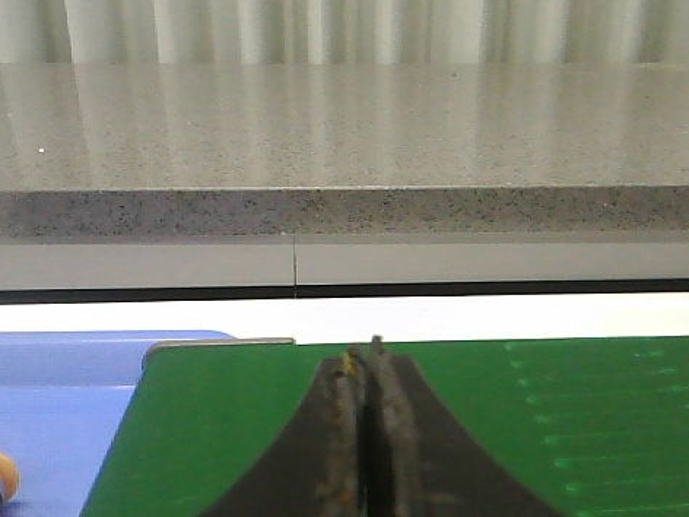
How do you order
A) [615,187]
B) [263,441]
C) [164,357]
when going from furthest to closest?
[615,187] → [164,357] → [263,441]

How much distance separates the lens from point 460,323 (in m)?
0.541

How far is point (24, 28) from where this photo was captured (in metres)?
1.046

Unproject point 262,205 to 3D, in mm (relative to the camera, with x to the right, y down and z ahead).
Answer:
(-64, -41, 552)

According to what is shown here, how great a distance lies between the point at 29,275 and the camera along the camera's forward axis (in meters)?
0.584

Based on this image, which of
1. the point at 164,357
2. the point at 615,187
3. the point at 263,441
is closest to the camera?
the point at 263,441

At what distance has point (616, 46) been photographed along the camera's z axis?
1.064 m

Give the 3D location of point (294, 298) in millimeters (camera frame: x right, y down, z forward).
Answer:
(-42, 33, 597)

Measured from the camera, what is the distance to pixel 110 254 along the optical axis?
1.896 ft

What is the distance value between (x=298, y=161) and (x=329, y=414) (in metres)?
0.526

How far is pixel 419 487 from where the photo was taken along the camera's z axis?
7.7cm

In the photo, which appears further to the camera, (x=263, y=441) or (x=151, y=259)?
(x=151, y=259)

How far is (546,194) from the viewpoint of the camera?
21.66 inches

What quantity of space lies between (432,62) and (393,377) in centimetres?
103.0

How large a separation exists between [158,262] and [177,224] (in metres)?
0.042

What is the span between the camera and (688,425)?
32.3cm

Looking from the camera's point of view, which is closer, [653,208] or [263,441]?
[263,441]

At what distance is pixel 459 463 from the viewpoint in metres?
0.083

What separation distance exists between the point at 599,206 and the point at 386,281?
0.586 ft

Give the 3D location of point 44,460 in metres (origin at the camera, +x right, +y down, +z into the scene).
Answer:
(-0.166, 0.112, 0.408)

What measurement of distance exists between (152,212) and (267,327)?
0.126 m

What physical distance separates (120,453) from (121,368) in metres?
0.159

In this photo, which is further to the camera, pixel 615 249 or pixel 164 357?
pixel 615 249
